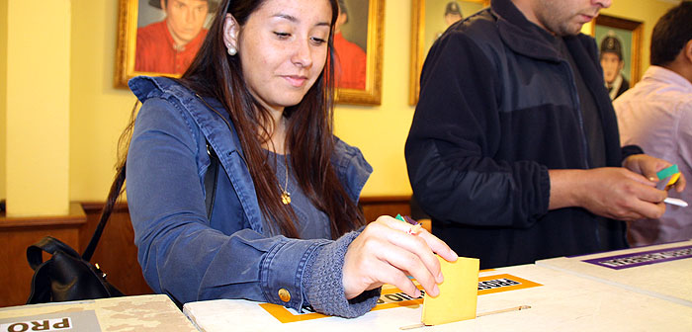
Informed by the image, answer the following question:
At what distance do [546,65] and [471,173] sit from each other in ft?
1.52

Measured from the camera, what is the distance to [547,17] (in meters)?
1.64

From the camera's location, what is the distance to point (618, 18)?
480cm

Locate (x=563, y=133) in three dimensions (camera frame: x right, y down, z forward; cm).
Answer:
(64, -9, 159)

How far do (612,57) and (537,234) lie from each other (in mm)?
3909

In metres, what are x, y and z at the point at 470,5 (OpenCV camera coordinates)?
(0.88, -1.15, 3.85)

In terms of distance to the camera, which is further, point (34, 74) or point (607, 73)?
point (607, 73)

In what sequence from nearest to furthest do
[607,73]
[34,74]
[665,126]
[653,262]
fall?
1. [653,262]
2. [665,126]
3. [34,74]
4. [607,73]

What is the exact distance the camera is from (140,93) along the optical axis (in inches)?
47.3

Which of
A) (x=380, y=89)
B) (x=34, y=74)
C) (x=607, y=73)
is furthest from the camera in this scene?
(x=607, y=73)

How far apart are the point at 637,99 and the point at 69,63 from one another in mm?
2551

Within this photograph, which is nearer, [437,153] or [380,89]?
[437,153]

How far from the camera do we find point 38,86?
249 centimetres

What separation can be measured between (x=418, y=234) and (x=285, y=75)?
25.8 inches

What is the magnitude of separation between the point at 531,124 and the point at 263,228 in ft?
2.72

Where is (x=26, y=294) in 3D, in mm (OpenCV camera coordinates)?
(-1430, 577, 2418)

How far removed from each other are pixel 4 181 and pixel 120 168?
1.80 meters

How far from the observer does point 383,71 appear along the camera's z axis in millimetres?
3607

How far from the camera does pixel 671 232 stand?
1.97 m

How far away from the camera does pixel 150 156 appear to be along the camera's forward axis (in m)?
1.04

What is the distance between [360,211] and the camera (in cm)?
150

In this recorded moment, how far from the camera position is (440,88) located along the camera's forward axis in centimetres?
150

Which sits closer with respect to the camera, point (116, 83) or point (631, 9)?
point (116, 83)
